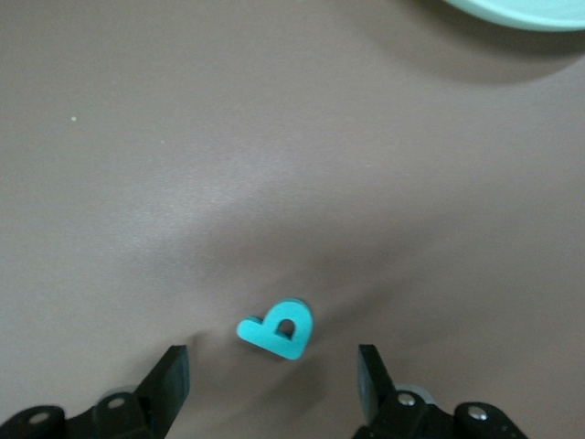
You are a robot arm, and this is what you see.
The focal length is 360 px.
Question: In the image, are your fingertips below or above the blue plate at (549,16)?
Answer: Below.

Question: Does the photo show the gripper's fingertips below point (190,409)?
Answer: No.

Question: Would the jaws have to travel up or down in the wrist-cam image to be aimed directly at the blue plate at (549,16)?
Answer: Up.

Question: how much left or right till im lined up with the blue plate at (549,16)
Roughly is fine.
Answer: Right by 13 centimetres.

